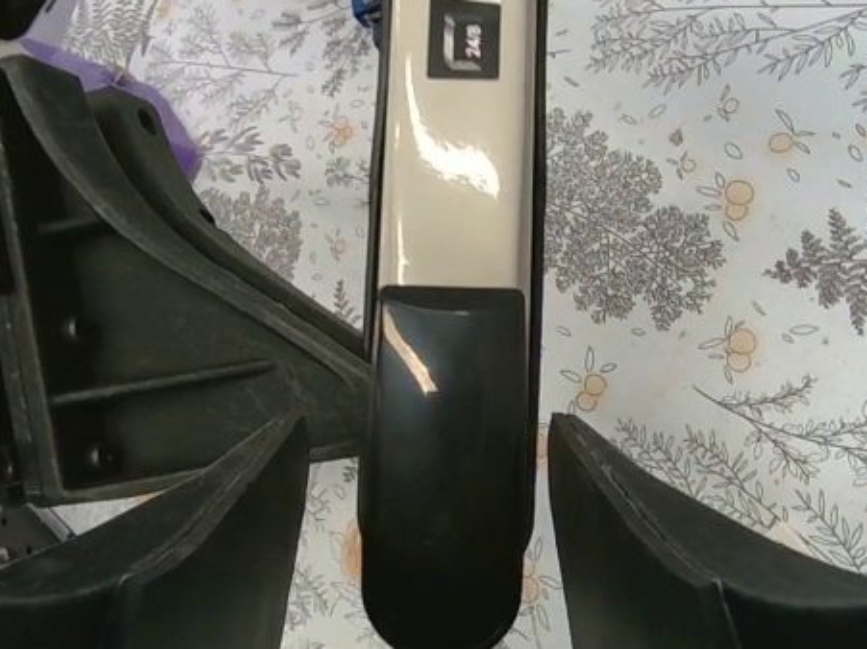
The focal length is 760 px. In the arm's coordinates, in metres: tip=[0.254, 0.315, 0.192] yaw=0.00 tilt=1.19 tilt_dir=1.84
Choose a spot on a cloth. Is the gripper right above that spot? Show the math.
Cloth: pixel (798, 313)
Where the gripper would land: (426, 433)
Offset right in the picture ≈ 0.049 m
Offset up in the picture ≈ 0.057 m
Picture right, in the arm's axes = (cos(yaw), sin(yaw)) = (cos(0.00), sin(0.00)) = (1.000, 0.000)
Picture up, in the arm's axes = (-sin(yaw), cos(yaw)) = (0.000, 1.000)
Move = offset right * picture right + offset up * picture up = 0.049 * (1.000, 0.000) + 0.057 * (0.000, 1.000) = (0.049, 0.057) m
Target = tip + move = (0.254, 0.315) + (0.049, 0.057) = (0.303, 0.372) m
Distance to move = sqrt(0.049^2 + 0.057^2) = 0.075 m
Lined up (within 0.02 m)? 0.075 >= 0.02, so no
